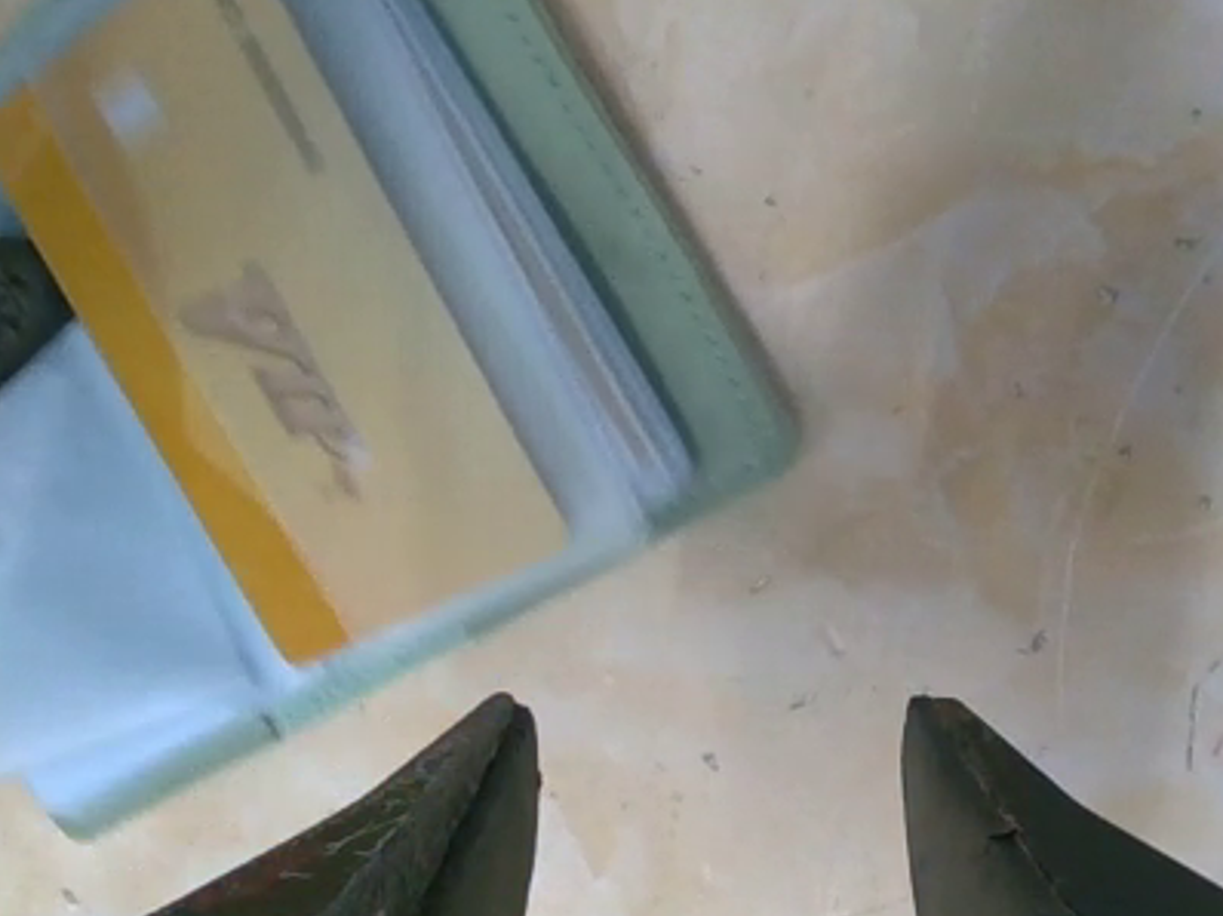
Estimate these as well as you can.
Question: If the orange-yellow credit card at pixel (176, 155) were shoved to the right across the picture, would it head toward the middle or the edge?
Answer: the middle

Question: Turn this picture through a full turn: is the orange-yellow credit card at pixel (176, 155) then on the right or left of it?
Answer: left

